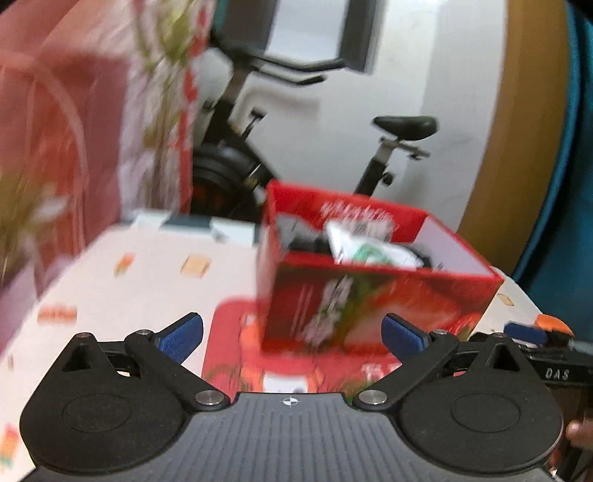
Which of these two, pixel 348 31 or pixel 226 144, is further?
pixel 348 31

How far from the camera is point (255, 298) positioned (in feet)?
1.269

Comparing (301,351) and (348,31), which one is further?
(348,31)

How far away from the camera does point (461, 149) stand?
2.621 feet

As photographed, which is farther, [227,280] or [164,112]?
[164,112]

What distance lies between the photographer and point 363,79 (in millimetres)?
1043

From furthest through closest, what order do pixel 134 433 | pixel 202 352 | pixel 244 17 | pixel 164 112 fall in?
pixel 244 17 > pixel 164 112 > pixel 202 352 > pixel 134 433

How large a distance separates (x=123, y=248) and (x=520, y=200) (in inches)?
42.53

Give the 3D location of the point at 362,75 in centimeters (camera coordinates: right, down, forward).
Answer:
(31.6, -78.3, 103.2)

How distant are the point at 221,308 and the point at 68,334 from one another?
0.210 meters

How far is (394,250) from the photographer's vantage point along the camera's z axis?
39.6 centimetres

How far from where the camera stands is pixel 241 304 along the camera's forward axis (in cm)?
36.9

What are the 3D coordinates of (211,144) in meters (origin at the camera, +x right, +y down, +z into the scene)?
(-0.283, -0.375, 0.904)

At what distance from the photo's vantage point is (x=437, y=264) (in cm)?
42.3

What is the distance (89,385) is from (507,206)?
985 mm

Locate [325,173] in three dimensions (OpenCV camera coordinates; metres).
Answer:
(0.155, -0.354, 1.244)

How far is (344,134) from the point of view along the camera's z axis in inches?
45.77

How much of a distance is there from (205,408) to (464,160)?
1006 millimetres

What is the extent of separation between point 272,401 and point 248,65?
3.141 feet

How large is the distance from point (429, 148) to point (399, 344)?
3.817 ft

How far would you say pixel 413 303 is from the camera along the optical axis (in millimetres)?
284

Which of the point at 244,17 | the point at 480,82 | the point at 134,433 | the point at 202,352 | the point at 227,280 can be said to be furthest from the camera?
the point at 244,17

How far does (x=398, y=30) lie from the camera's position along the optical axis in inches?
35.62
